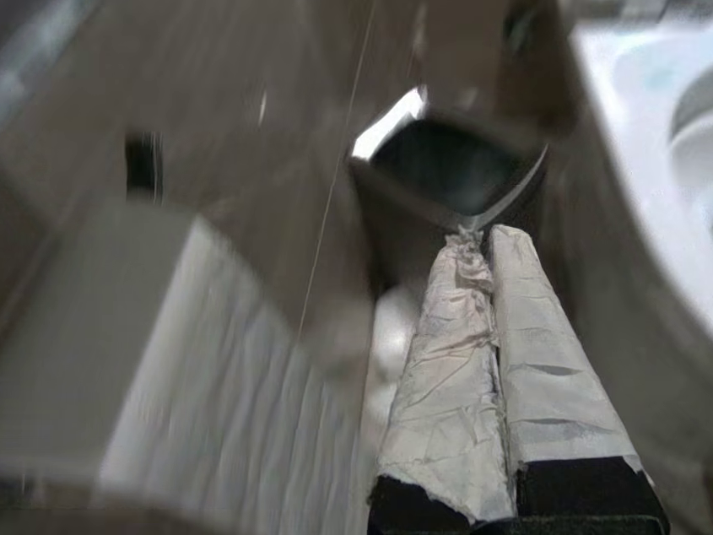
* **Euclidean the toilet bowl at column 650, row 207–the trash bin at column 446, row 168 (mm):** 374
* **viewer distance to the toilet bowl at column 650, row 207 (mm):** 416
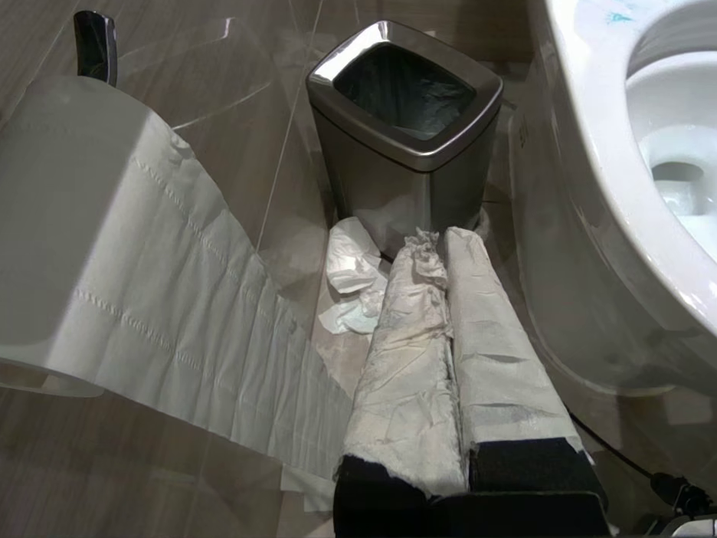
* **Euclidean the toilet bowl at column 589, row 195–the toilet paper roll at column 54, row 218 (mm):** 383
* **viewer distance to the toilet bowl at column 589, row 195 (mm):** 408
